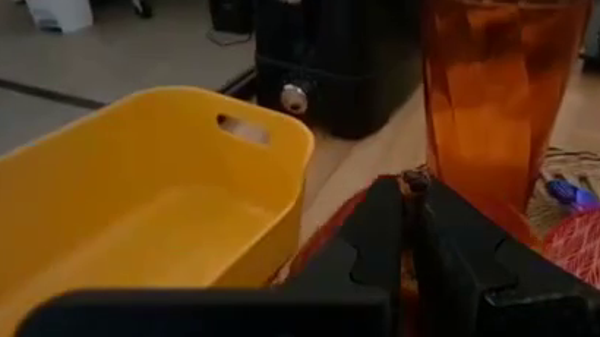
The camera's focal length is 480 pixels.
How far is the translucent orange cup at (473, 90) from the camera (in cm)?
26.1
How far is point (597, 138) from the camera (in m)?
0.42
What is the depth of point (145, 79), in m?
2.55
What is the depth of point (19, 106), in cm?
230.1
